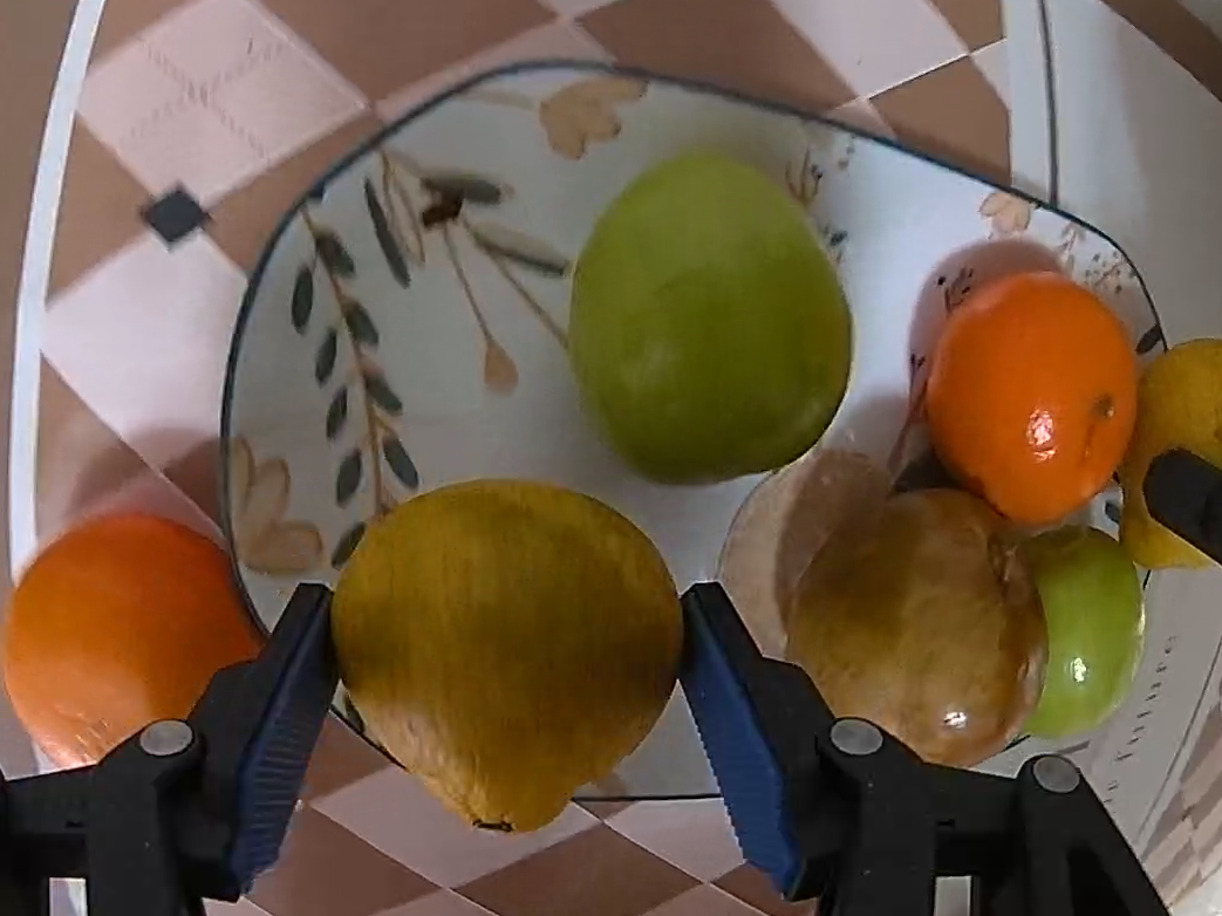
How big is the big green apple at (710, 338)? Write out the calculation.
True span ≈ 5.7 cm
Opposite edges: (653, 164), (756, 474)
Span in pixels = √((756 - 653)² + (474 - 164)²) = 327 px
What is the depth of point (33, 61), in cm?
13.9
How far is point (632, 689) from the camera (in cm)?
9.7
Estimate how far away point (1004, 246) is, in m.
0.153
